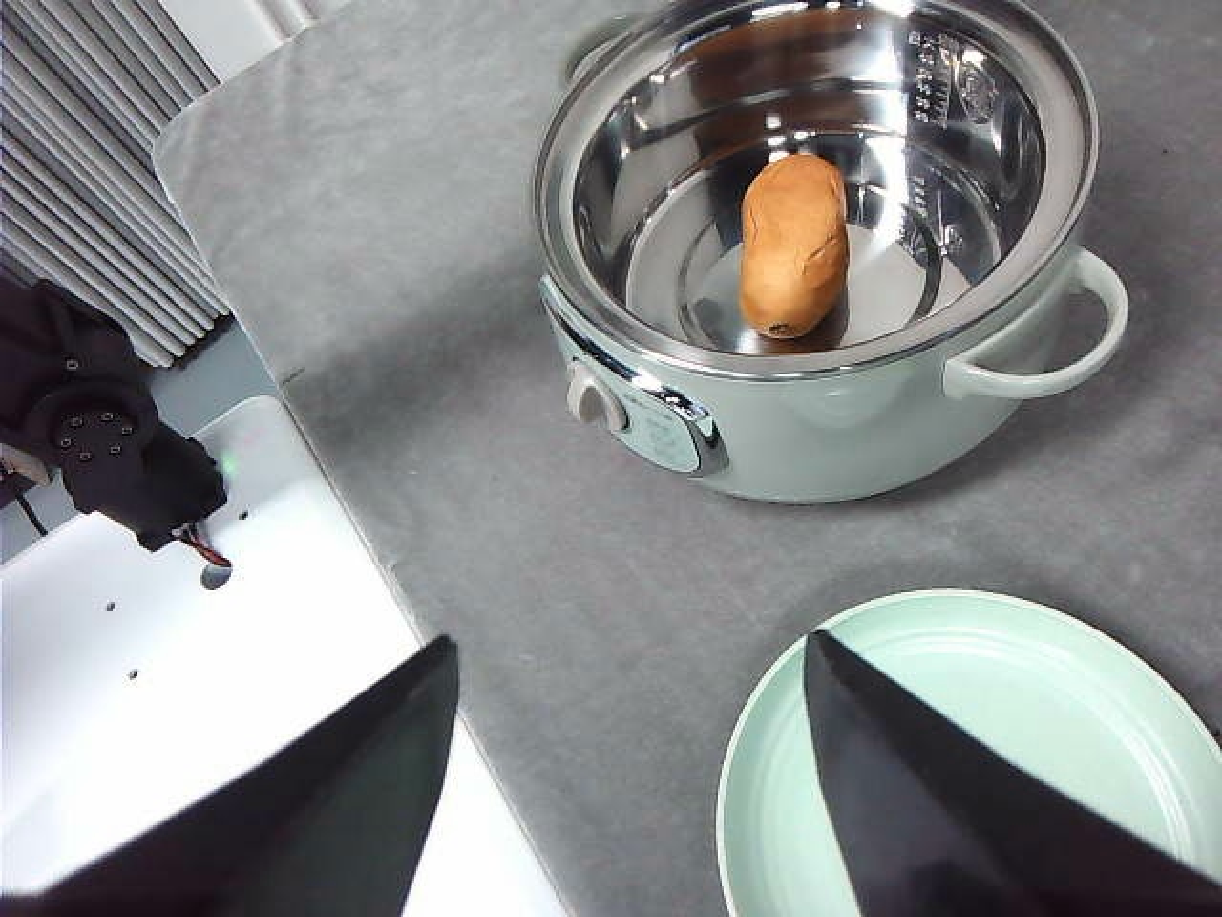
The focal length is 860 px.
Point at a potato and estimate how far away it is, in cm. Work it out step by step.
Location: (795, 237)
Edges: (791, 336), (799, 153)
Apparent span = sqrt((799 - 791)**2 + (336 - 153)**2) = 183 px
Real span ~ 8.8 cm
Distance = focal length * real span / apparent span = 860 * 8.8 / 183 = 41.4 cm
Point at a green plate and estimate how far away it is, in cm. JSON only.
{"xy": [1045, 688], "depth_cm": 37.3}
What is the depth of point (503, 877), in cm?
39.8
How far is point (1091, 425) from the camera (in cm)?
42.8
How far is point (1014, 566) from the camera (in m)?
0.406
